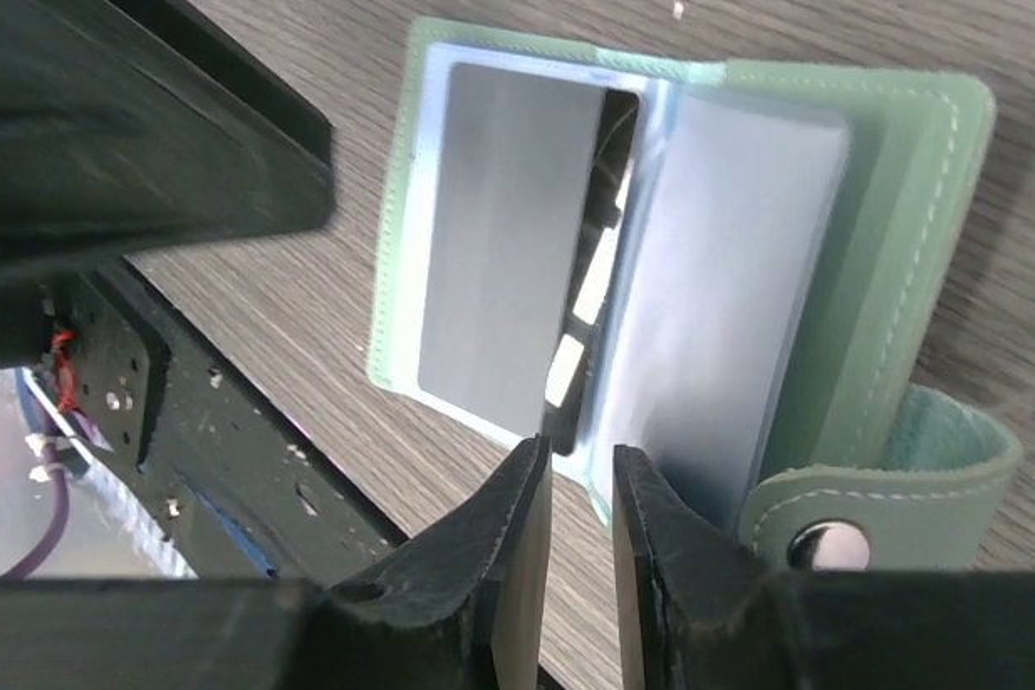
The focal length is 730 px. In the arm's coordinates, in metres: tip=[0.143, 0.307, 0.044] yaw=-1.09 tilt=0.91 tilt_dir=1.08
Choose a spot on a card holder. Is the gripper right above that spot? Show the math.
Card holder: at (928, 494)
Spot straight below the gripper: (655, 430)
Error right in the image ≈ 0.068 m
Error up in the image ≈ 0.007 m, after correcting for the viewing angle (in raw pixels, the point is below the landing spot)
Image right, in the arm's axes = (cos(yaw), sin(yaw)) = (cos(-1.09), sin(-1.09)) = (0.462, -0.887)
Image up, in the arm's axes = (-sin(yaw), cos(yaw)) = (0.887, 0.462)
Move = error right · image right + error up · image up = 0.068 · (0.462, -0.887) + 0.007 · (0.887, 0.462) = (0.038, -0.057) m
Goal = tip + move = (0.143, 0.307) + (0.038, -0.057) = (0.181, 0.250) m
Distance to move = √(0.038² + (-0.057)²) = 0.069 m
Lined up (within 0.02 m)? 0.069 ≥ 0.02, so no
